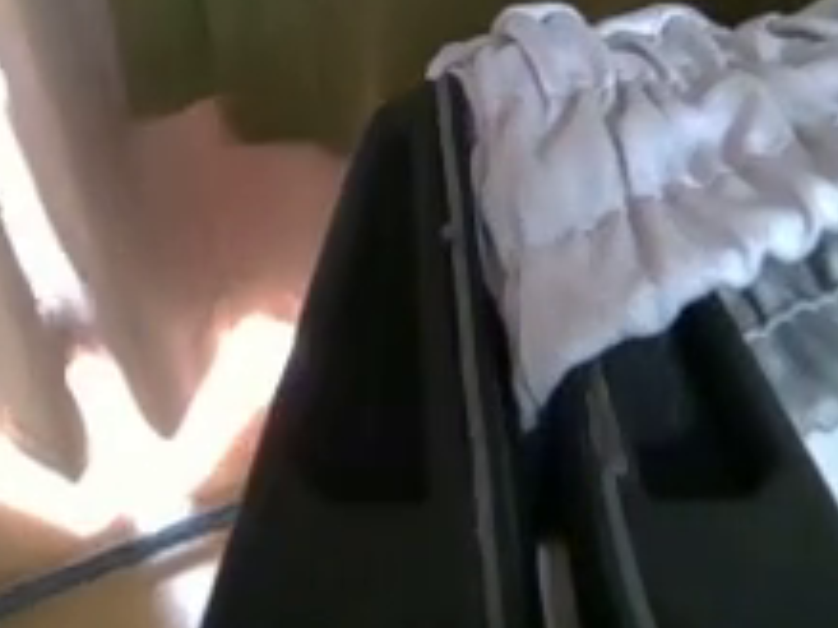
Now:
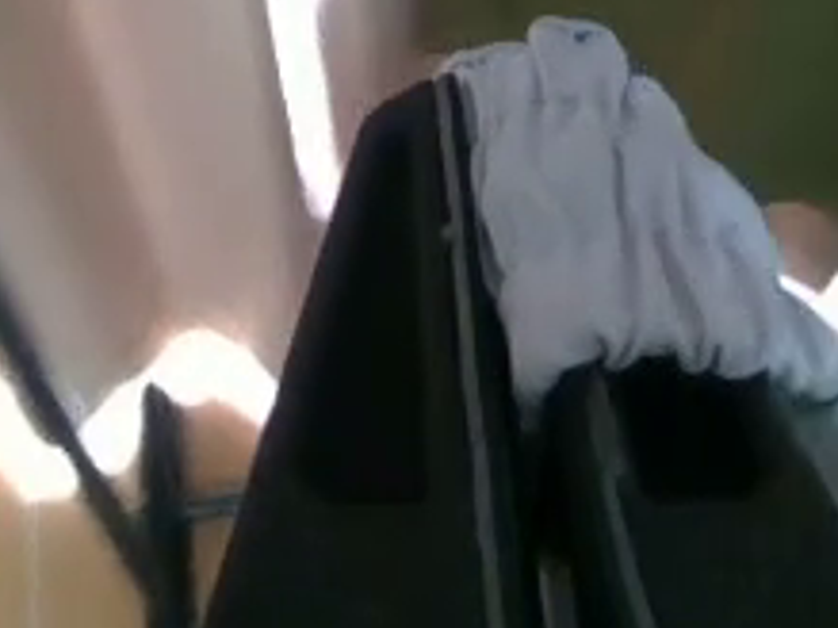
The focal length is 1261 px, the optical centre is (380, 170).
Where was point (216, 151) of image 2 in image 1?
out of view
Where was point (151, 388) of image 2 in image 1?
out of view
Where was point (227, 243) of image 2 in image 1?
out of view
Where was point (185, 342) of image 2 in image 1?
out of view
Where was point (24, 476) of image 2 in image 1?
out of view
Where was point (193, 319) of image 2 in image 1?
out of view
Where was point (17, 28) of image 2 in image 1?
out of view
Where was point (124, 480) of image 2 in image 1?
out of view
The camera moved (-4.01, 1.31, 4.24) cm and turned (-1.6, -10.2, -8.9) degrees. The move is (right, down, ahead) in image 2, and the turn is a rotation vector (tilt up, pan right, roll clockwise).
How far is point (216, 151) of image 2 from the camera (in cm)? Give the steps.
In image 1: out of view, so can't triangulate
Depth by eye ~ 79.8 cm
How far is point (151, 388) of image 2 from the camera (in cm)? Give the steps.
In image 1: out of view, so can't triangulate
Depth by eye ~ 105.8 cm
